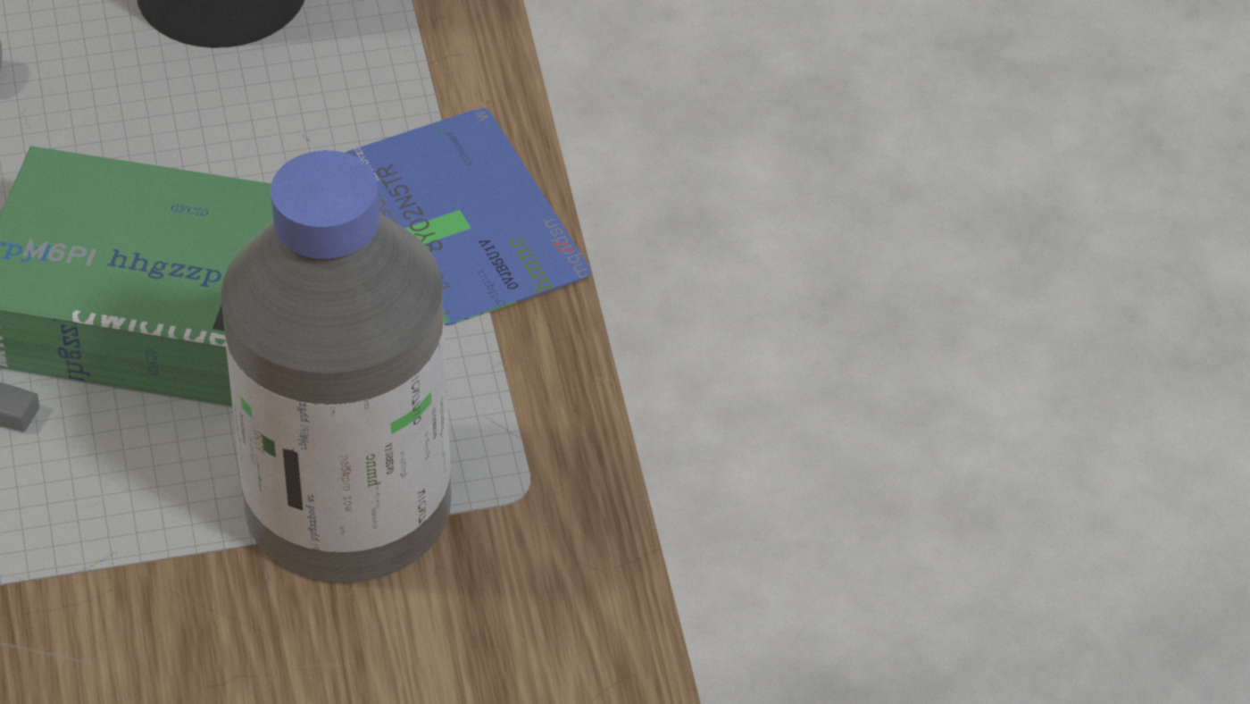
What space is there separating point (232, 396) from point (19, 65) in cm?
22.8

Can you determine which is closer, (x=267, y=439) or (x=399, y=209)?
(x=267, y=439)

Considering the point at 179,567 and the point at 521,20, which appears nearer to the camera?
the point at 179,567

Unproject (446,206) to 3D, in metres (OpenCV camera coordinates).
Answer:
(-0.059, -0.048, 1.231)

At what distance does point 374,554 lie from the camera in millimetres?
1120

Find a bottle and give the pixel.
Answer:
[337,378]

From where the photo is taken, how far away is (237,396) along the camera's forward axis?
108.9 centimetres

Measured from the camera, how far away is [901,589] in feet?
6.620

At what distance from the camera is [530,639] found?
43.91 inches

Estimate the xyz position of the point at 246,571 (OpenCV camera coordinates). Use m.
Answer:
(-0.115, 0.067, 1.132)

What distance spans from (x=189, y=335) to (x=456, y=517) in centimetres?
10.1

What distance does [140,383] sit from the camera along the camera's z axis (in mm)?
1174

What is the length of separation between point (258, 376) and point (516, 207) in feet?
0.610

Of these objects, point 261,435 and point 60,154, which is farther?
point 60,154

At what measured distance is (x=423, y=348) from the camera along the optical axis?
1.071 m

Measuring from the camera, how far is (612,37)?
7.553 ft

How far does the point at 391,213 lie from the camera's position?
1.229 metres

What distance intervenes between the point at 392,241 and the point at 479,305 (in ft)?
0.467
